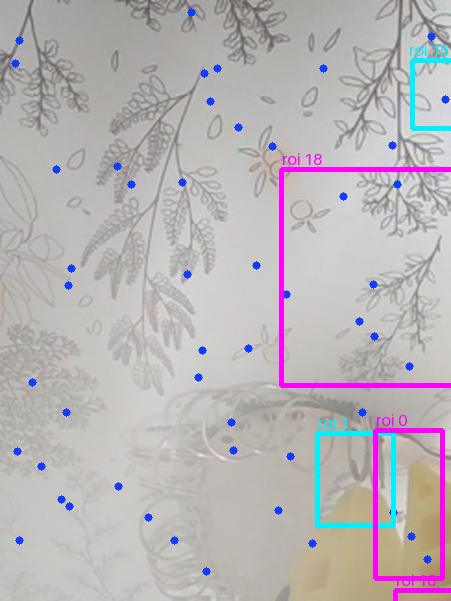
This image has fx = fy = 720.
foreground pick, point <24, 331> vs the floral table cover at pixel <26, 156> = floral table cover at pixel <26, 156>
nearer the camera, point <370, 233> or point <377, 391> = point <370, 233>
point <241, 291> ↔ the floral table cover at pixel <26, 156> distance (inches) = 2.7
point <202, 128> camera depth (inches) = 6.7
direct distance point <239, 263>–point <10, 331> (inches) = 3.1
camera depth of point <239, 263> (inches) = 7.7
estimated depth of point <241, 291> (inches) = 8.0
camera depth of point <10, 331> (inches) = 8.9
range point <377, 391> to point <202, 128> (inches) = 3.9
